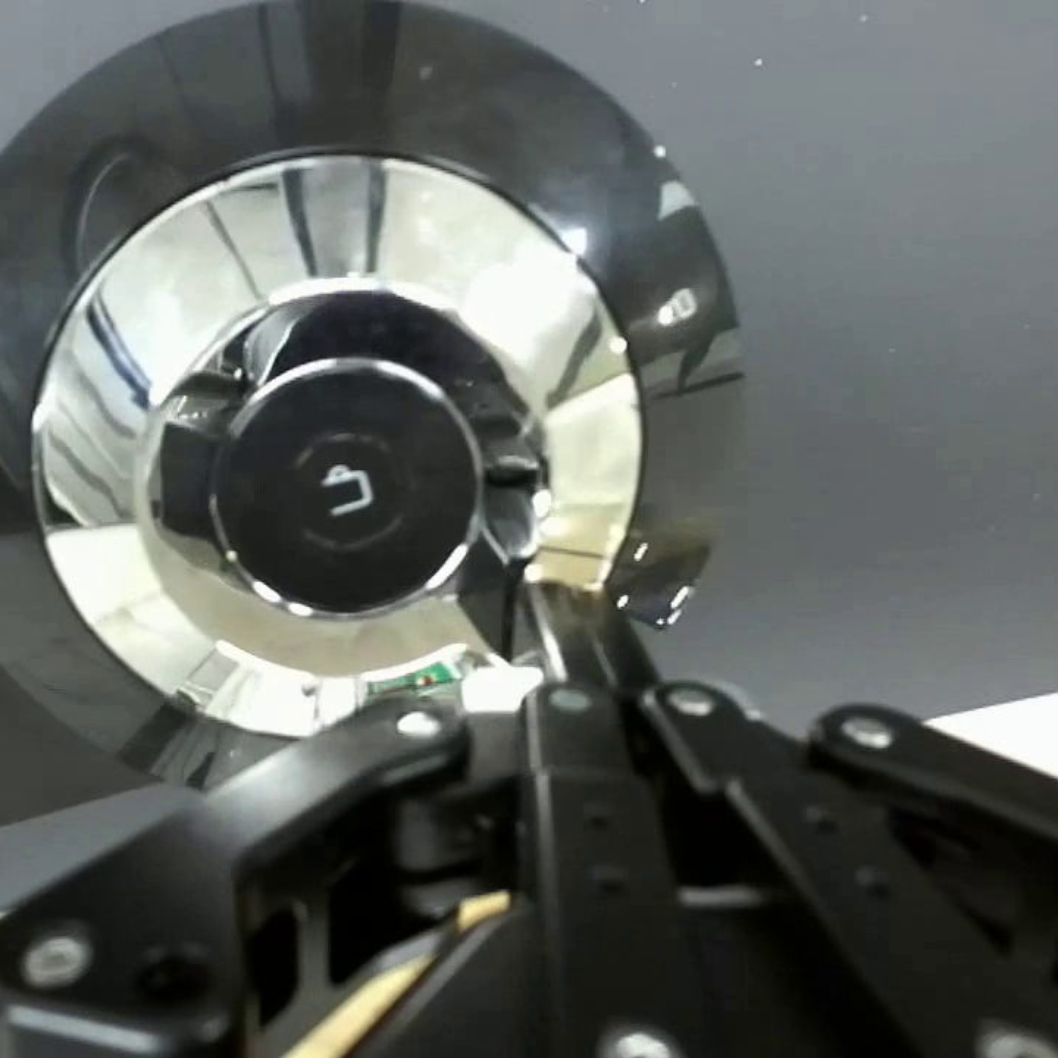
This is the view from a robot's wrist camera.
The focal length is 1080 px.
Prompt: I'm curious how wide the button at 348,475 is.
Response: 1.6 inches wide.

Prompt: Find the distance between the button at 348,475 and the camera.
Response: Maybe 6.5 inches.

